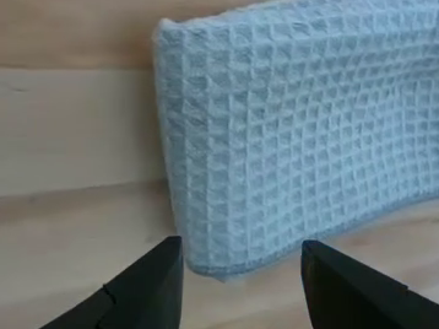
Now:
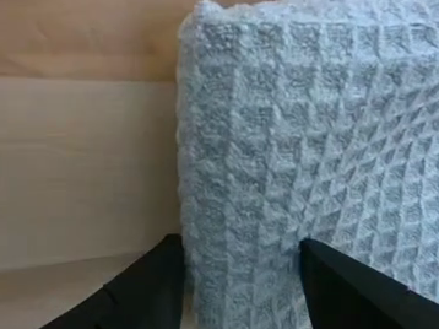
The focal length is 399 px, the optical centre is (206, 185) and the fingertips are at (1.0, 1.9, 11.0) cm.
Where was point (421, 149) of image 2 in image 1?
[325, 111]
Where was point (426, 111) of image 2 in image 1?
[319, 81]
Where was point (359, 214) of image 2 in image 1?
[289, 157]
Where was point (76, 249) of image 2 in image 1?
[96, 178]
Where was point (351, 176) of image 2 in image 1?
[277, 125]
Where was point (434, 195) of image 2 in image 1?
[336, 144]
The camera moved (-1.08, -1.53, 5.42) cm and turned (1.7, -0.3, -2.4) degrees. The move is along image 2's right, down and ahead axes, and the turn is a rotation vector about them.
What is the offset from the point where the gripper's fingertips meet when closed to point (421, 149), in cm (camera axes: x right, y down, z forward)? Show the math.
In image 1: (325, 111)
Lens distortion: small
With the camera's turn undone = (325, 111) rotated by (-1.7, 0.3, 2.4) degrees = (329, 128)
Parallax in x = 329 - 421 = -92 px
Pixels from centre = 329 - 206 = 123 px
Depth = (focal length * move right - pixels from centre * move ahead) / parallax = (399 * (-1.08) - 123 * 5.42) / (-92) = (-430.92 - 666.66) / (-92) = -1097.58 / (-92) = 11.9 cm
Right of the camera = (x - centre x) * depth / focal length = (421 - 206) * 11.9 / 399 = 6.4 cm
Down from the camera = (y - centre y) * depth / focal length = (149 - 185) * 11.9 / 399 = -1.1 cm
Offset = (right, down, depth) - fingertips = (6.4, -1.1, 11.9) - (1.0, 1.9, 11.0) = (5.4, -3.0, 0.9) cm
Between the fingers? no
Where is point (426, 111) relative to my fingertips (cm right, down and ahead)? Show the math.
In image 1: (319, 81)
Lens distortion: small
With the camera's turn undone = (319, 81) rotated by (-1.7, 0.3, 2.4) degrees = (324, 98)
Parallax in x = 324 - 426 = -102 px
Pixels from centre = 324 - 206 = 118 px
Depth = (focal length * move right - pixels from centre * move ahead) / parallax = (399 * (-1.08) - 118 * 5.42) / (-102) = (-430.92 - 639.56) / (-102) = -1070.48 / (-102) = 10.5 cm
Right of the camera = (x - centre x) * depth / focal length = (426 - 206) * 10.5 / 399 = 5.8 cm
Down from the camera = (y - centre y) * depth / focal length = (111 - 185) * 10.5 / 399 = -1.9 cm
Offset = (right, down, depth) - fingertips = (5.8, -1.9, 10.5) - (1.0, 1.9, 11.0) = (4.8, -3.8, -0.5) cm
Between the fingers? no
